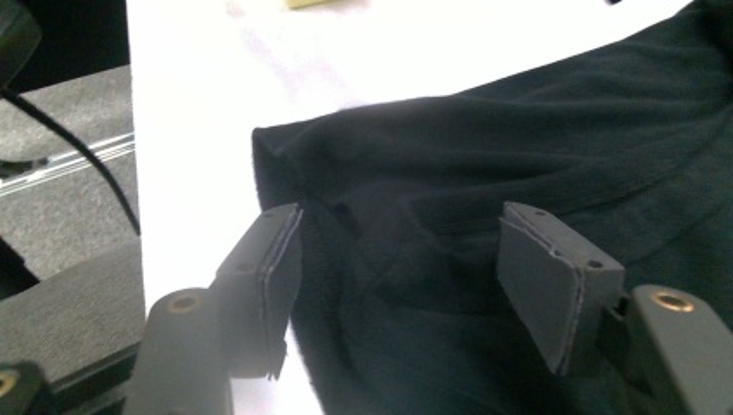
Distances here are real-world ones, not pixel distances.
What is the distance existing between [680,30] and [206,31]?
262 mm

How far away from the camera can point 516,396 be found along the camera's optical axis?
93 mm

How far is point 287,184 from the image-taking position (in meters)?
0.143

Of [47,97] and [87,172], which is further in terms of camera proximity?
[47,97]

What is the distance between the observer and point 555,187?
13.8 cm

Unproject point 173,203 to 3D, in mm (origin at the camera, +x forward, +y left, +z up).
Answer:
(148, 76, 2)

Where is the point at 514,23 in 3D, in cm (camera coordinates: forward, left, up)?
(21.4, -8.6, 10.6)

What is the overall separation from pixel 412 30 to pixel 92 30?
1.263 m

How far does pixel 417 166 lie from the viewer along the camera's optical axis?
0.489ft

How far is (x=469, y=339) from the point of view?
10.2 centimetres

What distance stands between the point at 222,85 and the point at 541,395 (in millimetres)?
188

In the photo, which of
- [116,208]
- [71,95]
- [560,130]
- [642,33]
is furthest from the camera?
[71,95]

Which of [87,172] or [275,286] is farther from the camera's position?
[87,172]

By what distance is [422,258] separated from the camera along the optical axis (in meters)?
0.115

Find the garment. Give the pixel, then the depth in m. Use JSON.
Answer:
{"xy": [521, 146], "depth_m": 0.158}

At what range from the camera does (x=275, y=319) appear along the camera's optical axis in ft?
0.250

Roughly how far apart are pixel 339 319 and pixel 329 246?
2.7cm

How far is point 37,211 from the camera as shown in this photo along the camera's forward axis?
3.430 ft
